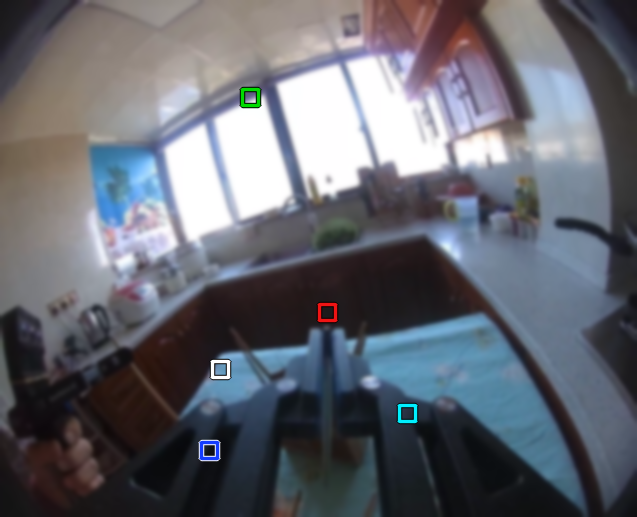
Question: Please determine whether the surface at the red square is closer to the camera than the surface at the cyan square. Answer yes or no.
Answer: no

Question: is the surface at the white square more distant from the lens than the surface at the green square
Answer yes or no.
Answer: no

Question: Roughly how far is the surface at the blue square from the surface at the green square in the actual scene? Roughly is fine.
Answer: 2.4 meters

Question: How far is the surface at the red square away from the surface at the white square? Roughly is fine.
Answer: 0.9 meters

